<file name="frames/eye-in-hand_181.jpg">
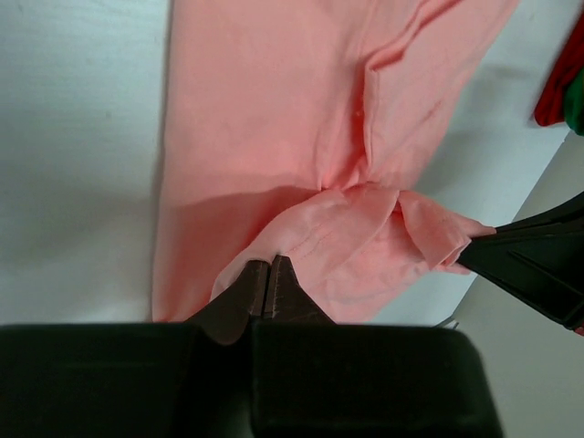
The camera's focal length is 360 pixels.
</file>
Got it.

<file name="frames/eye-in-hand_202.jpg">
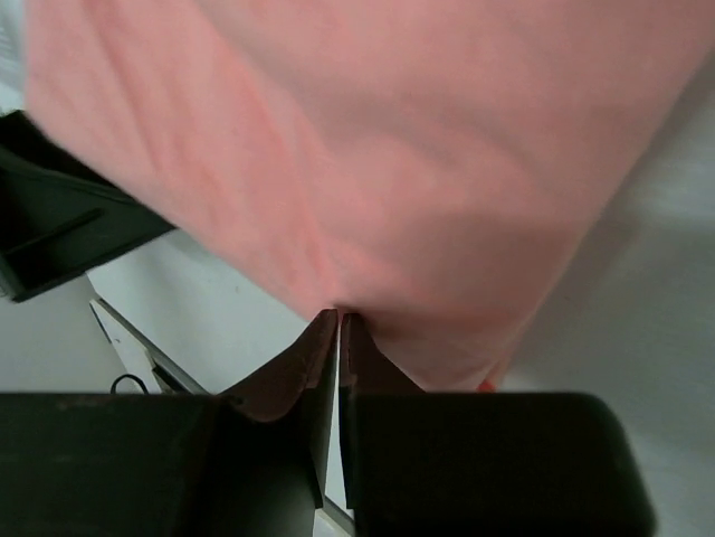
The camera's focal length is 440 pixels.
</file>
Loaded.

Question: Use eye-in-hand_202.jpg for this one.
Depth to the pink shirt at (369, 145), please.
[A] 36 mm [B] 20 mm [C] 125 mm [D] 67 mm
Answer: C

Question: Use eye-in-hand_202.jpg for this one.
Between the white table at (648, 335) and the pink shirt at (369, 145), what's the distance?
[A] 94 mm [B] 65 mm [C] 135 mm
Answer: A

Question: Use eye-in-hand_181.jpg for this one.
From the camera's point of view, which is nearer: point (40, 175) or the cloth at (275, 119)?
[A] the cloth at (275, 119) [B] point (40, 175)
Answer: B

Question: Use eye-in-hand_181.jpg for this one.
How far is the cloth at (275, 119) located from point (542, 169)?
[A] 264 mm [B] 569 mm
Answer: B

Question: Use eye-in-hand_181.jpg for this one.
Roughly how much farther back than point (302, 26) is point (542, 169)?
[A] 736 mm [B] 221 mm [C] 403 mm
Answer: C

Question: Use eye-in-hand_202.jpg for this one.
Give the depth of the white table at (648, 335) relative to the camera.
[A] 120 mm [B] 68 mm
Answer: A

